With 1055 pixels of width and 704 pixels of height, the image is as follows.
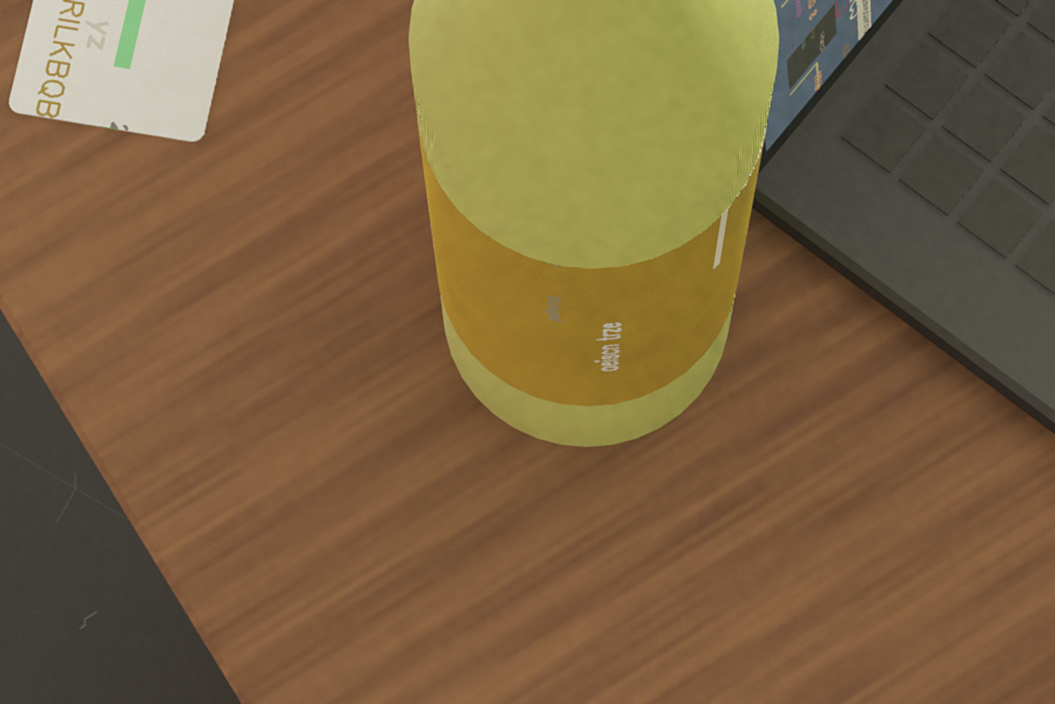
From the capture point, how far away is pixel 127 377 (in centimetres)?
78.5

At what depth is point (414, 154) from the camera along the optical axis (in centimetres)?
80.2

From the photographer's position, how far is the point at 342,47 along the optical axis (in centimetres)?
81.1

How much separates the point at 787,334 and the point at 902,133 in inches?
2.41

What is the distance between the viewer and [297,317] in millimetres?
790

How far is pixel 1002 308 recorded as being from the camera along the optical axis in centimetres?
77.5

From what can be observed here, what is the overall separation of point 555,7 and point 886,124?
0.246 metres

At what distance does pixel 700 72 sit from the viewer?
58.2 centimetres

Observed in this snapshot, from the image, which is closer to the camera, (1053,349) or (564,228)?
(564,228)

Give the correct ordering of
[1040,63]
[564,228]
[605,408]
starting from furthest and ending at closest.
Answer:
[1040,63] → [605,408] → [564,228]

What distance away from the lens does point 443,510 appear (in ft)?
2.540

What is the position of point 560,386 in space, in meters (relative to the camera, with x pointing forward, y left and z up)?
(0.725, -0.008, -0.008)

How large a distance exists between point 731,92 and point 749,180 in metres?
0.053

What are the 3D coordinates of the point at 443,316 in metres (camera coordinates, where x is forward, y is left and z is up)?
(0.789, 0.022, 0.009)

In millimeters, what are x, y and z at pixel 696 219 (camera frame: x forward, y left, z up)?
(626, -36, 28)

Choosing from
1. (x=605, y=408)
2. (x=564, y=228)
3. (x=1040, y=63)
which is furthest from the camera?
(x=1040, y=63)

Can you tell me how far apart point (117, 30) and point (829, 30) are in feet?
0.642

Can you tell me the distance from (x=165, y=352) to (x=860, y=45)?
0.202 metres

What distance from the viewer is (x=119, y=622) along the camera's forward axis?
1.636m

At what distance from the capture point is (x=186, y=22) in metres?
0.813

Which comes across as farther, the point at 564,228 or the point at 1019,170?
the point at 1019,170

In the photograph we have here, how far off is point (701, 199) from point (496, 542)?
182mm
